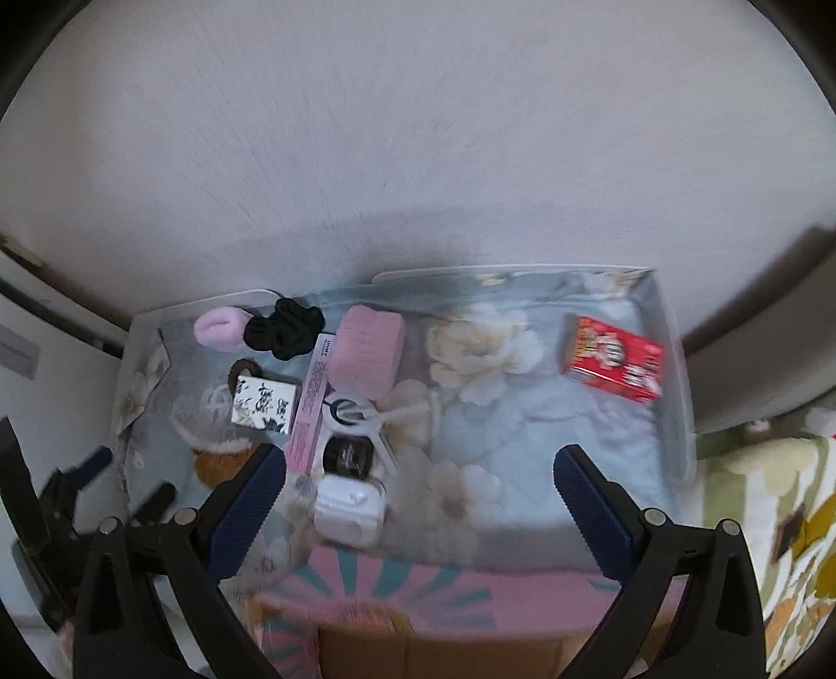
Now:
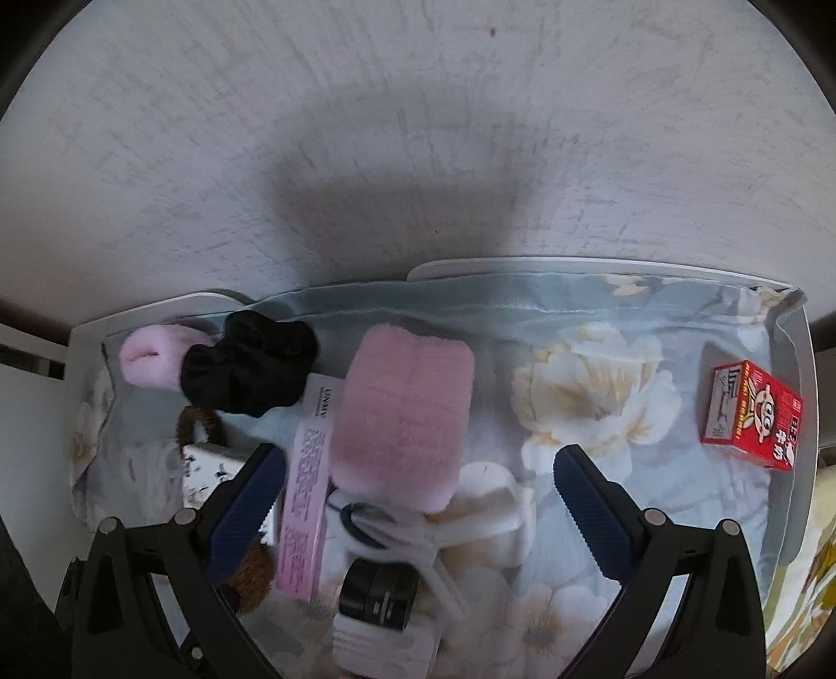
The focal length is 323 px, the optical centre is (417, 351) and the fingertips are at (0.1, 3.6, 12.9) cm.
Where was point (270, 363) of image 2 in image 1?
[301, 326]
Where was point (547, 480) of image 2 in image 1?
[450, 391]
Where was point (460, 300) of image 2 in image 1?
[399, 293]
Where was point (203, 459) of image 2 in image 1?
[251, 381]
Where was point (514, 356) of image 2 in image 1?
[428, 322]
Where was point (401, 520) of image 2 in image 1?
[361, 407]
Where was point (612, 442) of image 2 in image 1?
[490, 370]
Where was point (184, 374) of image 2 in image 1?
[247, 332]
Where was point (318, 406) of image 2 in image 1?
[323, 349]
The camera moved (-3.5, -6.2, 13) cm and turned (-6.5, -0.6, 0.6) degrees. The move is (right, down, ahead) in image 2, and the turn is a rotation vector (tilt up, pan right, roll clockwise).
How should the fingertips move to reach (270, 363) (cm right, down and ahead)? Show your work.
In image 1: (301, 326)
Lens distortion: small
Without the rotation = (301, 326) rotated by (6.5, 0.6, -0.6) degrees = (303, 290)
Parallax in y = 290 − 363 = -73 px
Pixels from centre = 290 − 351 = -61 px
Depth = (focal length × move down − pixels from centre × move ahead) ÷ parallax = (323 × (-6.2) − (-61) × 13) ÷ (-73) = (-2002.6 − (-793)) ÷ (-73) = -1209.6 ÷ (-73) = 16.6 cm
Right of the camera ≈ -8.1 cm
Down from the camera ≈ 0.7 cm
From the fingertips = (right, down, depth) − fingertips = (-8.1, 0.7, 16.6) − (0.1, 3.6, 12.9) = (-8.2, -2.9, 3.7) cm
Between the fingers? no
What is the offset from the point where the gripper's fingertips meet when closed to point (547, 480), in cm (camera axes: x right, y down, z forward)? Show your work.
In image 1: (450, 391)
Lens distortion: too large to triangulate
Depth by eye ≈ 14.2 cm
Right of the camera ≈ 6.5 cm
Down from the camera ≈ 6.4 cm
From the fingertips = (right, down, depth) − fingertips = (6.5, 6.4, 14.2) − (0.1, 3.6, 12.9) = (6.4, 2.8, 1.3) cm
Between the fingers? no
